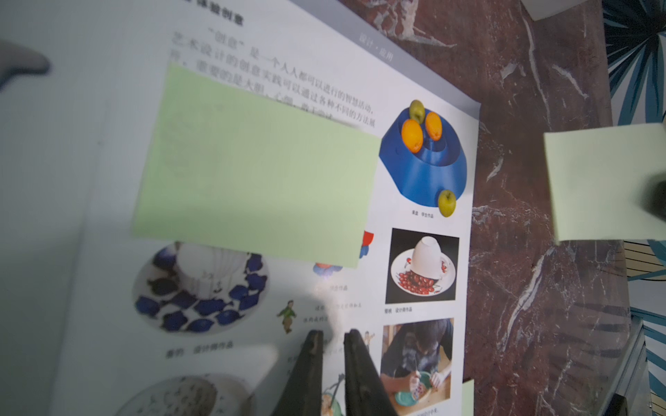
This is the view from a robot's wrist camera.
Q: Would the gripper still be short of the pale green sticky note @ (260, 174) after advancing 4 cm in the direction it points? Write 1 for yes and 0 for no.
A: 0
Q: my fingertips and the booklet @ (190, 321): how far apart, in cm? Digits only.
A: 5.2
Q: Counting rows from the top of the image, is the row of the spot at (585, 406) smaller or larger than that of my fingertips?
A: larger
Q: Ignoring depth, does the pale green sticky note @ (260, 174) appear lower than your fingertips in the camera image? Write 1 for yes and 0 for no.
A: 0
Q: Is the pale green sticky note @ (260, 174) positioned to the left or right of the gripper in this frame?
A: left
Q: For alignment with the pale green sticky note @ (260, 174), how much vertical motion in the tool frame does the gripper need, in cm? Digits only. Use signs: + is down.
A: -6.0
